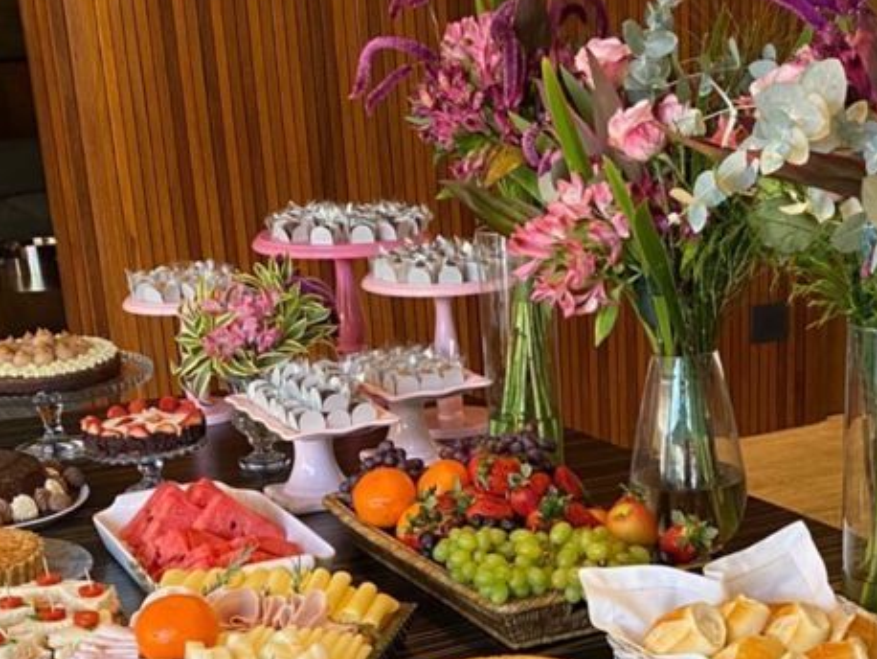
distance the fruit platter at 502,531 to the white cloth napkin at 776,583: 27.2 centimetres.
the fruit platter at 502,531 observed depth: 209.9 centimetres.
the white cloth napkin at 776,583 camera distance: 195.2 centimetres.
